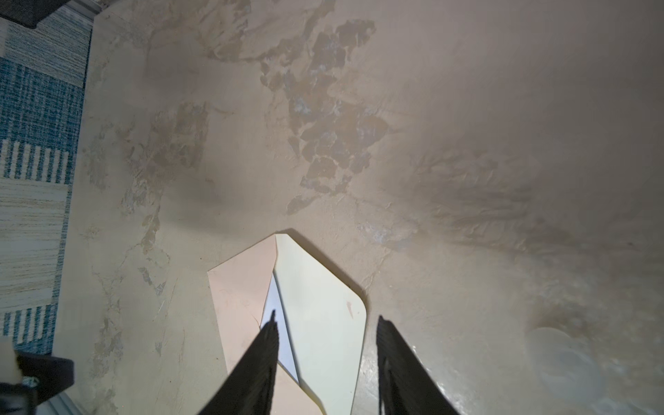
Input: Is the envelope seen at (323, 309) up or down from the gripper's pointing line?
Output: down
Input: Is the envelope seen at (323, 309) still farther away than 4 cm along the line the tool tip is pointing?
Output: yes
